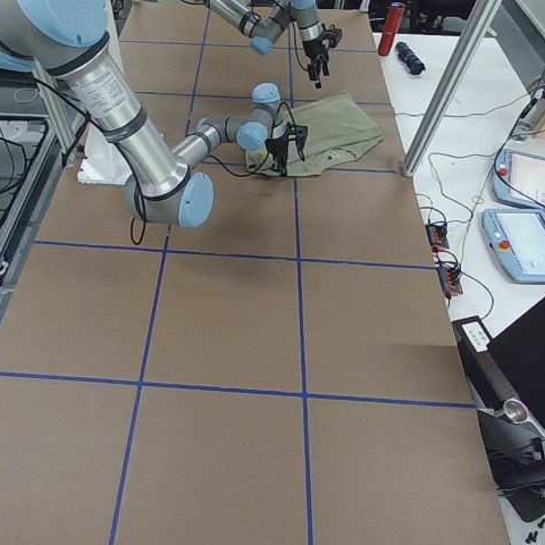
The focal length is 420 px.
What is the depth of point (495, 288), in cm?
131.0
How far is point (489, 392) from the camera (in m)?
1.08
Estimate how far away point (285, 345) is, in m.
1.08
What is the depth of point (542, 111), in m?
1.66
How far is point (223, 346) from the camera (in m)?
1.08
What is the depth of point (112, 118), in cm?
71.3
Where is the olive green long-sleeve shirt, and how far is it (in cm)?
(323, 134), 156.5 cm
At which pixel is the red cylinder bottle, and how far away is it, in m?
(394, 18), 1.951 m
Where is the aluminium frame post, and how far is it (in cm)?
(481, 19), 101.8 cm
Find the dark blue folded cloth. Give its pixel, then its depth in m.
(410, 58), 2.022 m
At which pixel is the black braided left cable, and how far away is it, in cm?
(276, 120), 118.1 cm
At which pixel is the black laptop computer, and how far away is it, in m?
(537, 361), 0.891 m
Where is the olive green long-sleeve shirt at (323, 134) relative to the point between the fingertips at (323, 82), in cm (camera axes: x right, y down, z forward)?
-0.8, 20.8, -3.1
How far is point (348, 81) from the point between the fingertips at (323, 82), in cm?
25.9
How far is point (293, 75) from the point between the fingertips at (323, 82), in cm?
26.1
